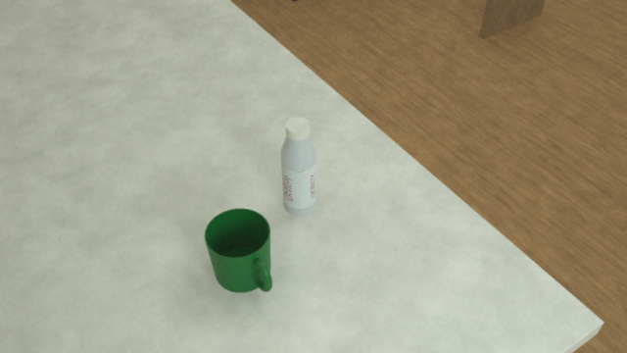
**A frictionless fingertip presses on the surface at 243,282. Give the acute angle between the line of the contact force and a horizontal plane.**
3 degrees

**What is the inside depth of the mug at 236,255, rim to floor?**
7.0 cm

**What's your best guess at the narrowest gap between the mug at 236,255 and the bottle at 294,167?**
7.2 cm

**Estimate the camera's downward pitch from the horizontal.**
44 degrees

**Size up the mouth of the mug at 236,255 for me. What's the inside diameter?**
7.5 cm

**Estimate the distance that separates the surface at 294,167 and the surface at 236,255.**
13.7 cm

